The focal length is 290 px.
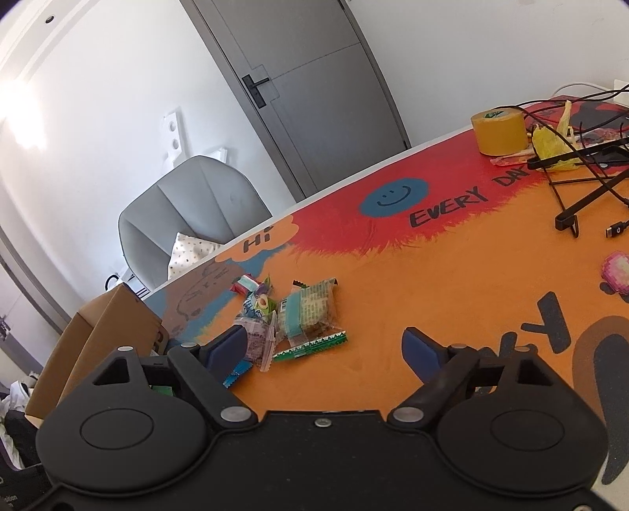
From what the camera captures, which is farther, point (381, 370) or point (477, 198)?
point (477, 198)

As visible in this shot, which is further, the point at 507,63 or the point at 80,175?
the point at 80,175

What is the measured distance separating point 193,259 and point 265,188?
3.713ft

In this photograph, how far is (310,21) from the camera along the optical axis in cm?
131.6

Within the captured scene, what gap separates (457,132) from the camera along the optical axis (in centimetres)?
44.8

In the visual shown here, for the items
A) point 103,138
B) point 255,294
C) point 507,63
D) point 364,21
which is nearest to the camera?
point 255,294

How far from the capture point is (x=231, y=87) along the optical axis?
1.471 metres

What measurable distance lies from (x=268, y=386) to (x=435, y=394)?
184 mm

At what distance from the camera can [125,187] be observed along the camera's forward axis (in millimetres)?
1655

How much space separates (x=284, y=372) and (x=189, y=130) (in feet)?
5.877

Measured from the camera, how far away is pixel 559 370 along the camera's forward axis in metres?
0.122

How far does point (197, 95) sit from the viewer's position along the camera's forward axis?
1456mm

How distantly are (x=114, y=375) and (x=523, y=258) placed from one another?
0.858 ft

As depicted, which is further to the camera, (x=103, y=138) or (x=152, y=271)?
(x=103, y=138)

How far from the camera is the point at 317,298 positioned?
246mm

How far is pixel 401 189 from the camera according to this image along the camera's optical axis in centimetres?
36.8

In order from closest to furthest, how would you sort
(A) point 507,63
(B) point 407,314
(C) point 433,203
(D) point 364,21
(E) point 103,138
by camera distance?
(B) point 407,314 → (C) point 433,203 → (A) point 507,63 → (D) point 364,21 → (E) point 103,138

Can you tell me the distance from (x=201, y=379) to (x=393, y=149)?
1976 mm

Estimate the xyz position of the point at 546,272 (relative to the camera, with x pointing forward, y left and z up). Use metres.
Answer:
(0.175, -0.168, -0.010)

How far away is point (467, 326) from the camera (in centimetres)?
18.2

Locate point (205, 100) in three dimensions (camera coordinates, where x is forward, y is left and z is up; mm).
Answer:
(1484, 713, 957)

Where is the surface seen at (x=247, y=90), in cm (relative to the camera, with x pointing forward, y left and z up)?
(149.6, 45.5, 100.5)

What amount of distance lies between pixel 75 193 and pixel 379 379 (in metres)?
2.419
